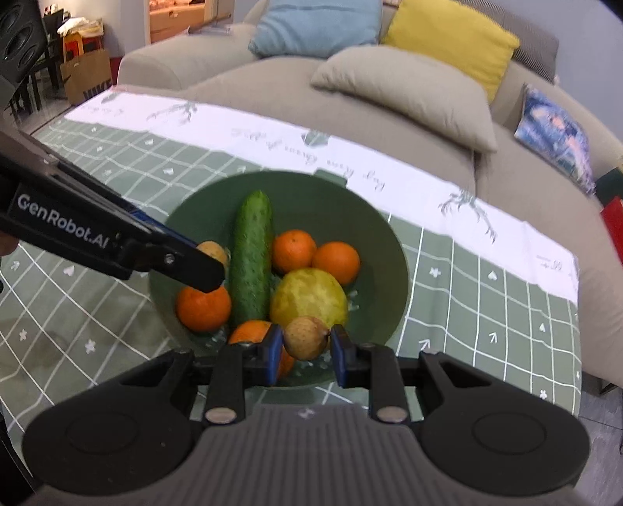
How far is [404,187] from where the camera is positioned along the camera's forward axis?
0.418 m

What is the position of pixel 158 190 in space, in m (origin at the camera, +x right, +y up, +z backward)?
(-0.196, 0.095, -0.341)

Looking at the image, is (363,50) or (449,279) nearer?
(449,279)

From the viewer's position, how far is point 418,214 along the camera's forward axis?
38.4 centimetres

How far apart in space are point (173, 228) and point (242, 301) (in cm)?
8.1

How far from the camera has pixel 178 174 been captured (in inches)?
14.40

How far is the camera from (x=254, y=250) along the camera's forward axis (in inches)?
9.45

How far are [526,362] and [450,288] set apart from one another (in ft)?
0.458

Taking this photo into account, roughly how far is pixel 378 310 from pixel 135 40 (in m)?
2.514

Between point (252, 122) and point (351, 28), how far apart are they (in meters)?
0.617

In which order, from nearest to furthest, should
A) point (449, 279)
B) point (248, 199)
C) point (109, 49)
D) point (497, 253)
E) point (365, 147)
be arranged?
point (248, 199), point (449, 279), point (497, 253), point (365, 147), point (109, 49)

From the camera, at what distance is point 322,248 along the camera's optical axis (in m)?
0.263

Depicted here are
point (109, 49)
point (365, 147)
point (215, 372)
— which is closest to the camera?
point (215, 372)

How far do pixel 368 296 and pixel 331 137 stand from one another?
1.098 feet

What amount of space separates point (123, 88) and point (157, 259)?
83.9 cm

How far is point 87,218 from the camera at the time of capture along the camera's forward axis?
63 millimetres

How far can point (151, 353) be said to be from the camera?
21.9cm

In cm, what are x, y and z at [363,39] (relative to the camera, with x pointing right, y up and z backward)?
(18.0, 72.5, -73.3)

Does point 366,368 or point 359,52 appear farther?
point 359,52

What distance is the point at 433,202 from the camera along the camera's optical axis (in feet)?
1.336

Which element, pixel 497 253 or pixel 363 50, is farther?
pixel 363 50

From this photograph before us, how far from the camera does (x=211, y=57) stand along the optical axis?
0.677 meters

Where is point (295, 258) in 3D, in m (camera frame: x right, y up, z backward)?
(-0.011, 0.004, -0.267)
